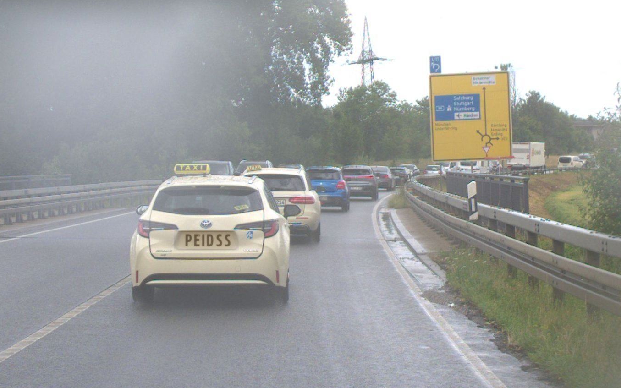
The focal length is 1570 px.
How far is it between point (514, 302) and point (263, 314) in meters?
2.78

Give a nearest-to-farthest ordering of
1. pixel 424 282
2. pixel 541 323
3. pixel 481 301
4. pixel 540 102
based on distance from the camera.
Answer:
pixel 541 323
pixel 481 301
pixel 424 282
pixel 540 102

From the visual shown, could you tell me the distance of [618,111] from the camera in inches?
803

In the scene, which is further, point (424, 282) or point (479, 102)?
point (479, 102)

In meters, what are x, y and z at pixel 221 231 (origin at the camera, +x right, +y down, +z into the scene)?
(-0.94, 0.39, 16.50)

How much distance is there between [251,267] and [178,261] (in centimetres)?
77

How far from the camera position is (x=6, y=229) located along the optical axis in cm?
3440

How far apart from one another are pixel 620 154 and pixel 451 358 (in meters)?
9.62

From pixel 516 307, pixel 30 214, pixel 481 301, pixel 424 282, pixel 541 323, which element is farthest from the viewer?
pixel 30 214

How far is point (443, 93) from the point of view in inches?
3153

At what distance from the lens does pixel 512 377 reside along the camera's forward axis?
11.8 m

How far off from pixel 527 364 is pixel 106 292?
25.2 ft

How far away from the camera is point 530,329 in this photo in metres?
14.5

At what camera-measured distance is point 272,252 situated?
54.4ft

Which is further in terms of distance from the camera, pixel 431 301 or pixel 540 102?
pixel 540 102

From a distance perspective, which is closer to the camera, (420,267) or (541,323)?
(541,323)

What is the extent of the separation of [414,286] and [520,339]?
624cm

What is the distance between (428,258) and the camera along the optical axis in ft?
85.8

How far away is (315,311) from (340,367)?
15.3ft

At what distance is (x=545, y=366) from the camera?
39.6 ft

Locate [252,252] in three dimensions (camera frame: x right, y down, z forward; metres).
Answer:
(-0.62, 0.61, 16.54)

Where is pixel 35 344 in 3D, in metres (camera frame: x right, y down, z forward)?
(-2.37, 1.30, 13.52)

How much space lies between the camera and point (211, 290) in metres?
16.5
